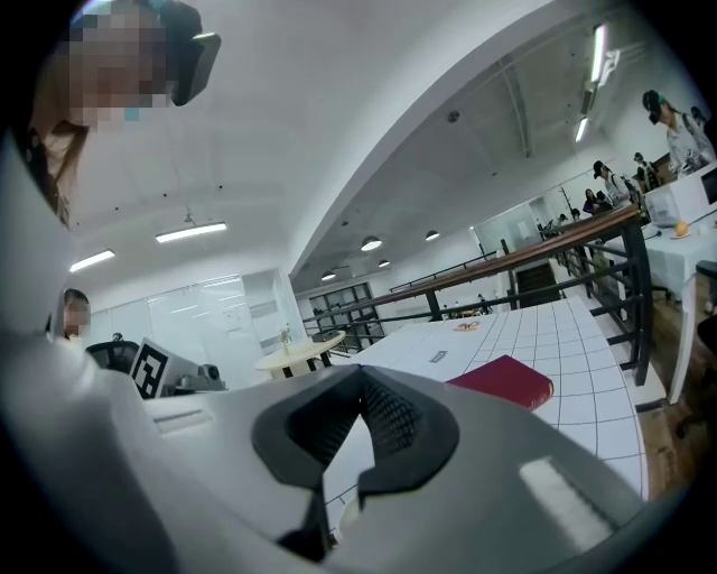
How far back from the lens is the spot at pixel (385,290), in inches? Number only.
273.0
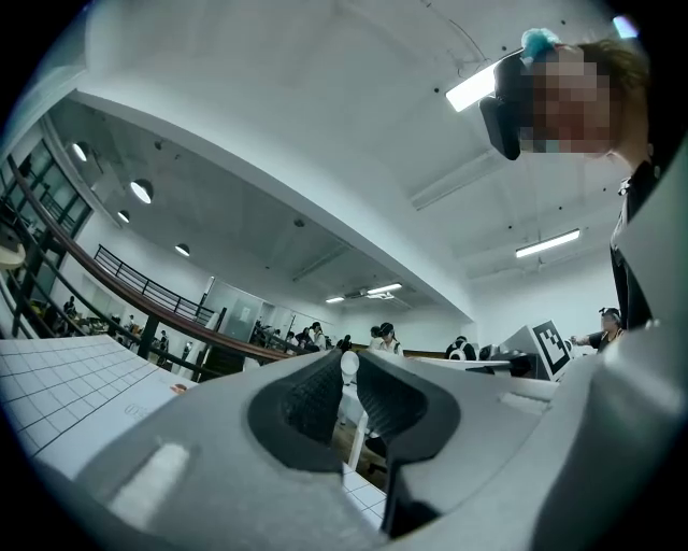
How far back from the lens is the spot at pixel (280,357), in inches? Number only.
35.4
